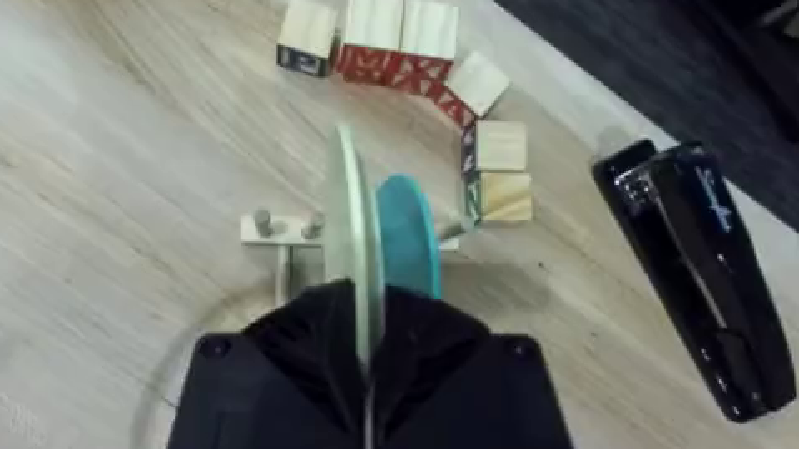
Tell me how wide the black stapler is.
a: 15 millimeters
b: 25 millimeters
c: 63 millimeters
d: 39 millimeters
c

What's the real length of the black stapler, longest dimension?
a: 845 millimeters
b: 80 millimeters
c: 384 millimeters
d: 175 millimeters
d

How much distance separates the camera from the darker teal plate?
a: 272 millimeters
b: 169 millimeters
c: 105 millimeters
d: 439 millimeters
a

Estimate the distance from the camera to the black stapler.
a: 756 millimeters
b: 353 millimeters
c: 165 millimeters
b

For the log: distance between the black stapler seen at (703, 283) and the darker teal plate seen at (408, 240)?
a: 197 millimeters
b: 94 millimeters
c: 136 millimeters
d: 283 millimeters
a

